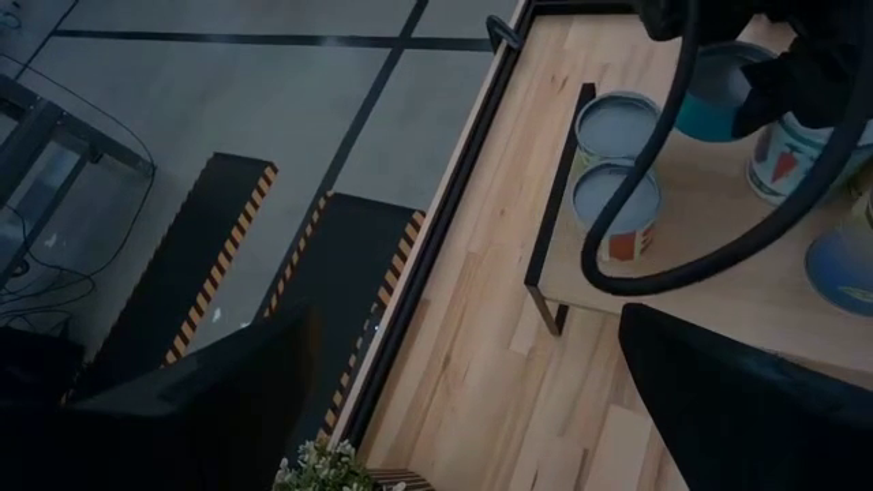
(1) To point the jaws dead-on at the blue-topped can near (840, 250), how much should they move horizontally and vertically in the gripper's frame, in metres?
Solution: right: 0.236m; down: 0.037m
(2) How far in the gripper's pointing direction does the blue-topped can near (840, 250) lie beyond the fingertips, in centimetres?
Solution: 15.7cm
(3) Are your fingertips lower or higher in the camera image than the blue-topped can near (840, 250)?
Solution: lower
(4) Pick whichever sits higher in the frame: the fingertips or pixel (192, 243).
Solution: pixel (192, 243)
